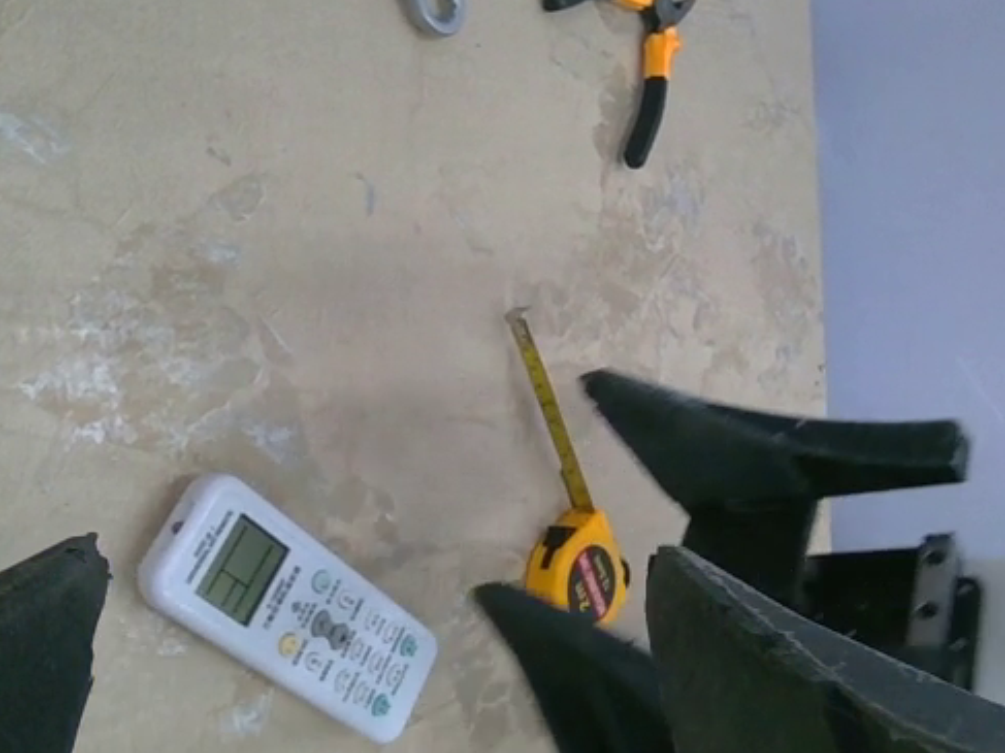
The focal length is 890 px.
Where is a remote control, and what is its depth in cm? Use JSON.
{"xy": [285, 605], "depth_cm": 30.9}
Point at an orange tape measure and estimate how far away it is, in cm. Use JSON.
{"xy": [576, 562], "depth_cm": 43.5}
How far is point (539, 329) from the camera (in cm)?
44.3
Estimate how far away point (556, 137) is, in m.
0.452
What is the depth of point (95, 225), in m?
0.282
